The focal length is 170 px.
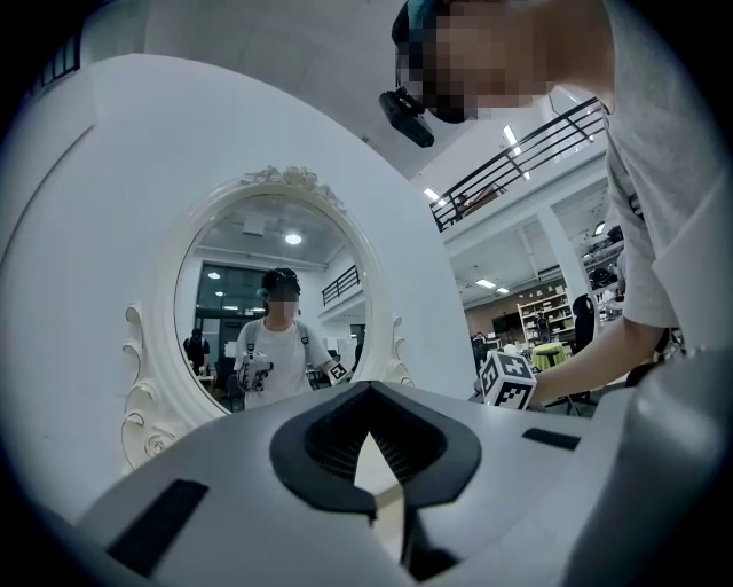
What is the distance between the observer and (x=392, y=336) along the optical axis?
449mm

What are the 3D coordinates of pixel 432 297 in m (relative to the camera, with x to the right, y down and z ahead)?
(0.264, 0.008, 0.658)

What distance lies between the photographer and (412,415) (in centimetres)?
6.3

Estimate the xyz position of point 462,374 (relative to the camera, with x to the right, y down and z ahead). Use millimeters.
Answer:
(421, 344, 661)

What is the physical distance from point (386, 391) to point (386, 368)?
345 millimetres

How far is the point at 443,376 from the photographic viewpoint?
1.894 feet

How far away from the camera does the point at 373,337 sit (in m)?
0.441

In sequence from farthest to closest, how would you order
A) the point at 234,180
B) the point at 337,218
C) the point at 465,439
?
the point at 337,218
the point at 234,180
the point at 465,439

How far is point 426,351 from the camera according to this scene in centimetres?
55.0

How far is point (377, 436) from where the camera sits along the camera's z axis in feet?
0.288

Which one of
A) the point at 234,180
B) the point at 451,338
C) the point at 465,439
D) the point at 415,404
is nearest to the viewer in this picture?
the point at 465,439

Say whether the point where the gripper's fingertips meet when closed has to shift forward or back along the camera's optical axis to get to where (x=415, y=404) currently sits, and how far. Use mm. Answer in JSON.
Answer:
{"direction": "back", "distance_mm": 38}

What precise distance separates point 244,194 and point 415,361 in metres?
0.654

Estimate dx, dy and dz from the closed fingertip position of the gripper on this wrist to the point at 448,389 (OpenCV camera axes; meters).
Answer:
(0.308, 0.304, 0.468)

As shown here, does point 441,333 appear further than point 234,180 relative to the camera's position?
Yes

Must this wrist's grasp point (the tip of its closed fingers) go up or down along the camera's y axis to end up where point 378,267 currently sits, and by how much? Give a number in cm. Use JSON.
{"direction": "up", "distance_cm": 13.5}

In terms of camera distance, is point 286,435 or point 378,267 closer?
point 286,435

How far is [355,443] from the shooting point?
8.2 centimetres

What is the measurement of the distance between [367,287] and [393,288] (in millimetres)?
90

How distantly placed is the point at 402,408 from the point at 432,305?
2.038ft

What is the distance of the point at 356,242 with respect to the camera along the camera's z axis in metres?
0.510

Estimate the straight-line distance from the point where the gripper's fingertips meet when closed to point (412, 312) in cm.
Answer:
47.1

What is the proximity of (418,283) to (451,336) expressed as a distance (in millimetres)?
280

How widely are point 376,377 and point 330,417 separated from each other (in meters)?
0.345

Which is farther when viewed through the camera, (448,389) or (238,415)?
(448,389)

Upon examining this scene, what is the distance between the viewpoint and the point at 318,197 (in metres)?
0.455

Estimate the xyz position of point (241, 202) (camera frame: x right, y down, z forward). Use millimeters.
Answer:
(-299, -224, 334)
